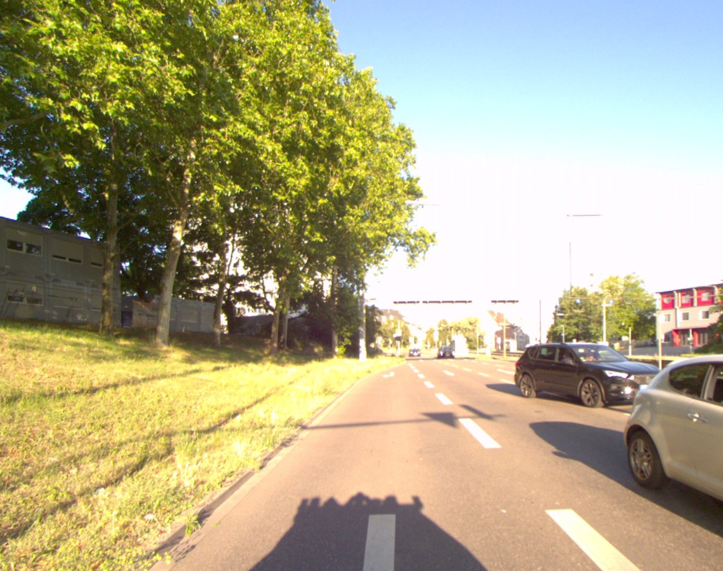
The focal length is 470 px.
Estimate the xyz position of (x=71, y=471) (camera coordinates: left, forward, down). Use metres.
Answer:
(3.68, 5.93, 2.39)

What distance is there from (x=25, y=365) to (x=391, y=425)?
8874 mm

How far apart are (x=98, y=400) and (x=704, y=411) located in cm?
1056

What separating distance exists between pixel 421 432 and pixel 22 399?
741 centimetres

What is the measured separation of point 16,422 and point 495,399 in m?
11.9

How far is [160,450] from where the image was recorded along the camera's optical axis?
24.4 ft

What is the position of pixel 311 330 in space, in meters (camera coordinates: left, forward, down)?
(5.54, 53.50, 5.32)

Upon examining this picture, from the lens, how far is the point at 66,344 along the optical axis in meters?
15.4

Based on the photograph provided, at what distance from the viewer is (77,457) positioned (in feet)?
21.2

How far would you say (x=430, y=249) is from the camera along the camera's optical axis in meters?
40.7

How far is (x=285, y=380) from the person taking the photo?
20474 mm

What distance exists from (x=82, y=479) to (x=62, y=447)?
1353 mm

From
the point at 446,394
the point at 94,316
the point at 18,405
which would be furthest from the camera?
the point at 94,316

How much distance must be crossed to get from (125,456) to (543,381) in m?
10.4

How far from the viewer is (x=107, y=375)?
12.7 meters

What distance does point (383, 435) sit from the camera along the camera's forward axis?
8926 mm

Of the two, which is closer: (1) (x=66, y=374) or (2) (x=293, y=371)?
(1) (x=66, y=374)

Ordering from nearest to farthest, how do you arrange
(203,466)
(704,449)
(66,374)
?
1. (704,449)
2. (203,466)
3. (66,374)

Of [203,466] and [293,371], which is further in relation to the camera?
[293,371]

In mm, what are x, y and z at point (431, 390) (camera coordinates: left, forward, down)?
(-2832, 17984, 4161)

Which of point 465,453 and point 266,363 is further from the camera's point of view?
point 266,363

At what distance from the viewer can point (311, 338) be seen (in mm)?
59570

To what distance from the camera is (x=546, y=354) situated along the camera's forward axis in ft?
42.4
